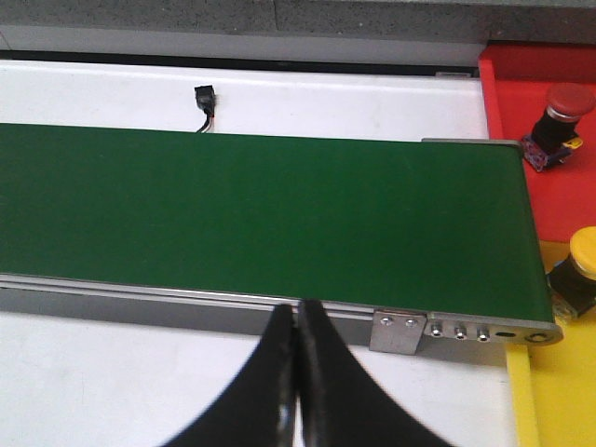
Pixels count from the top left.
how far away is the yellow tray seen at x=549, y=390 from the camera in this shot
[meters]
0.320 meters

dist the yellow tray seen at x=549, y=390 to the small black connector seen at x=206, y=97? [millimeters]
420 millimeters

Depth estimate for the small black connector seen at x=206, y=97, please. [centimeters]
51.3 centimeters

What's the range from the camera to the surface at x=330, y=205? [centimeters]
34.4 centimeters

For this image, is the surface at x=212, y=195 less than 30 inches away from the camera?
yes

